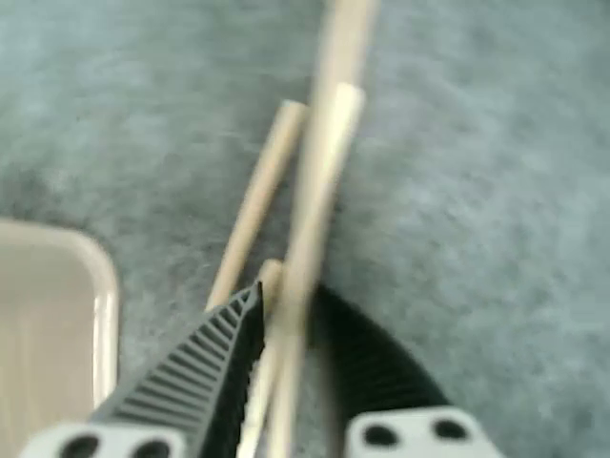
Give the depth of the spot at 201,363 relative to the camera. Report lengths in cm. 9
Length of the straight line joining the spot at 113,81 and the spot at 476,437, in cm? 14
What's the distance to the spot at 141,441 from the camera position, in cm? 7
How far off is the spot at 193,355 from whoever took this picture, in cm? 10
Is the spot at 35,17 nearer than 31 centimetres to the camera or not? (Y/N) Y.
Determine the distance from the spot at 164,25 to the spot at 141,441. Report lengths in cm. 12
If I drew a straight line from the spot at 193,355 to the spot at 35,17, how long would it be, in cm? 13
